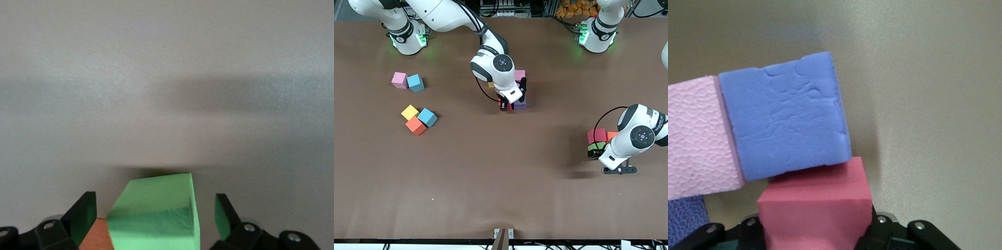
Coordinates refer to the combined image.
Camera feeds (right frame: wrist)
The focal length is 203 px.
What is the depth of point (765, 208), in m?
0.101
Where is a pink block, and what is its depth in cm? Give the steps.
Position in the image: (694, 141)
Edges: (689, 80), (707, 193)
Span in the image = √((707 − 689)² + (193 − 80)²) = 114 px
Physical span ≈ 6.0 cm
Depth = focal length × physical span ÷ span in the image = 203 × 6.0 ÷ 114 = 10.7 cm
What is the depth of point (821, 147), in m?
0.105
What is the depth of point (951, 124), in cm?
16.0
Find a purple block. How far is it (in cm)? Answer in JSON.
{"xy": [785, 125], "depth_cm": 10.7}
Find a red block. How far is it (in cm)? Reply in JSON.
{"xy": [814, 208], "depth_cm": 10.2}
